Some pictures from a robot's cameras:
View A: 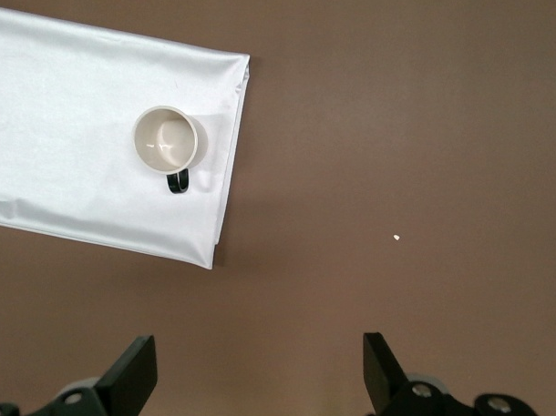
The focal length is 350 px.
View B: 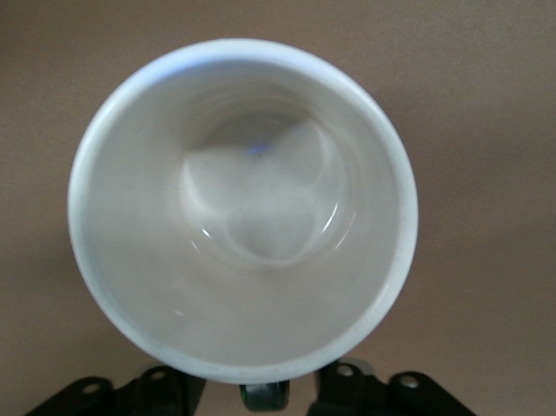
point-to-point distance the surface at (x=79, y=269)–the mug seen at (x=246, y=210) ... 3.9 inches
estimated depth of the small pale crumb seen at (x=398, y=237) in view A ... 23.1 inches
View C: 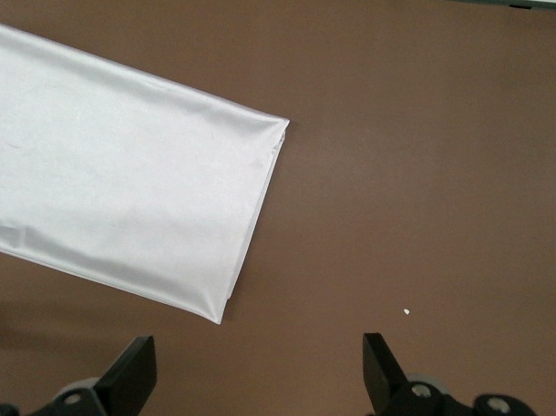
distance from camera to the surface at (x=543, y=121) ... 23.0 inches
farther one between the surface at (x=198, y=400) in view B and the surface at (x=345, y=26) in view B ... the surface at (x=345, y=26) in view B
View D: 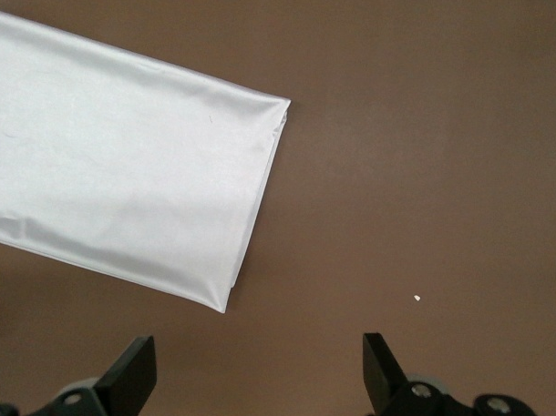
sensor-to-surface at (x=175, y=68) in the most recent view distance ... 21.5 inches
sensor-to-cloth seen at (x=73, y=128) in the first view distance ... 22.9 inches
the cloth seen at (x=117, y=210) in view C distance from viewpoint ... 22.7 inches
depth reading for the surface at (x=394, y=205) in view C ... 23.1 inches
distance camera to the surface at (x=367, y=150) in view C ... 22.9 inches
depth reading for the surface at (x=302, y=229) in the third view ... 23.0 inches
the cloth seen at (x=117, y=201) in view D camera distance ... 22.2 inches
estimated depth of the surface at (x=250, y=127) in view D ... 21.6 inches
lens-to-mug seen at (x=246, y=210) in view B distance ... 6.9 inches
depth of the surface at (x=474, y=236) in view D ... 22.0 inches
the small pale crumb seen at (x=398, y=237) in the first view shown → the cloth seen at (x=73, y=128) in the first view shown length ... 22.3 inches
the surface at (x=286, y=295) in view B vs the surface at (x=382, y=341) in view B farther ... the surface at (x=382, y=341) in view B
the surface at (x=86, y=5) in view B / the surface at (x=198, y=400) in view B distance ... 7.3 inches
